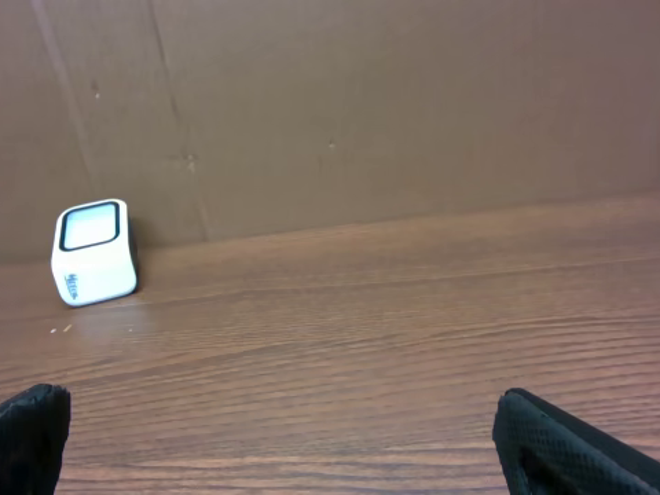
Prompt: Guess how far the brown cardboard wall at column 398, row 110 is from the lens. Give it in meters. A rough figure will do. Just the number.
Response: 0.57

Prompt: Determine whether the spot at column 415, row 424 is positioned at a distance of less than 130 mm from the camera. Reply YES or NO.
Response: NO.

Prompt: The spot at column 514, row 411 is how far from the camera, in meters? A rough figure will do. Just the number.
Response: 0.09

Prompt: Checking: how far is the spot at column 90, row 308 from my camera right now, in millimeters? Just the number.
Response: 499

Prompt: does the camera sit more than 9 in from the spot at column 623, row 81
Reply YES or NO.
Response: YES.

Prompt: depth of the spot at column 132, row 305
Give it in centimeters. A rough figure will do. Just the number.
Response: 50

